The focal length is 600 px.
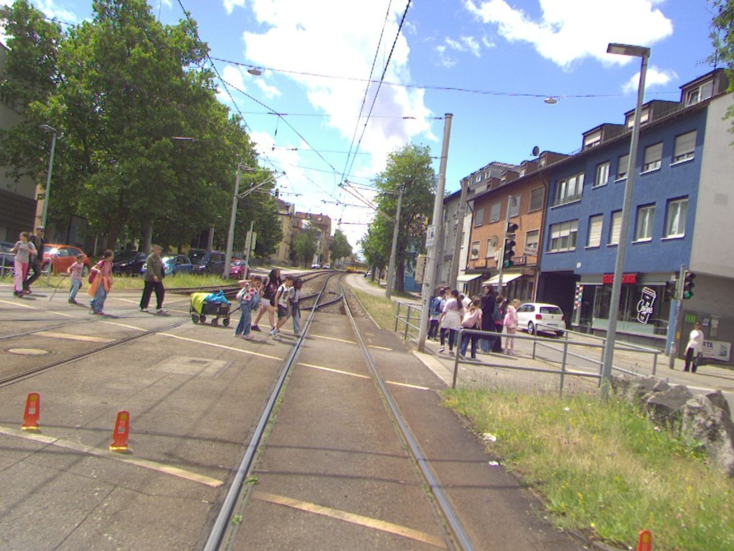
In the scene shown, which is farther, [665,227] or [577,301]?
[577,301]

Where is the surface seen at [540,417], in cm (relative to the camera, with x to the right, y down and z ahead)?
(210, 165, 707)

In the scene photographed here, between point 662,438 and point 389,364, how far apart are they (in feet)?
19.4

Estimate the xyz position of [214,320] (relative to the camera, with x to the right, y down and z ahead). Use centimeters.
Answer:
(-392, 113, 1582)

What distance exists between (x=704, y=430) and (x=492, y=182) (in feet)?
152

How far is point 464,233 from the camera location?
55708 mm

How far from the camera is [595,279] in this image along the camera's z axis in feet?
103

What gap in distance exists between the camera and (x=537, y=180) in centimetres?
4008

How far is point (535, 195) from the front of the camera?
40333 millimetres

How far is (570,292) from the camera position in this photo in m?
38.1

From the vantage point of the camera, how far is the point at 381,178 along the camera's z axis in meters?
65.1

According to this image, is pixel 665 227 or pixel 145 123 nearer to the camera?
pixel 665 227

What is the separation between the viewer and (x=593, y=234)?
104 feet

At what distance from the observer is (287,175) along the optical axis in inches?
1455

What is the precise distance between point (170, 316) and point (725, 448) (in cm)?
1350

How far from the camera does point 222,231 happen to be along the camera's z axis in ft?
230

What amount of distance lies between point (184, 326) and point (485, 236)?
38.2m

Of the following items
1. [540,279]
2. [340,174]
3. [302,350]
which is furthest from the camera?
[540,279]

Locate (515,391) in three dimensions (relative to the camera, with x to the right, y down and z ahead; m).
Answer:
(2.33, 1.75, 9.22)

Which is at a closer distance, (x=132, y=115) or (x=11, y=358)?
(x=11, y=358)

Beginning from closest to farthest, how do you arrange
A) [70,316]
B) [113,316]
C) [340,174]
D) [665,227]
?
[70,316]
[113,316]
[665,227]
[340,174]

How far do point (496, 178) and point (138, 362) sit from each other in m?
44.8

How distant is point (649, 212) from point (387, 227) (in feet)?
130
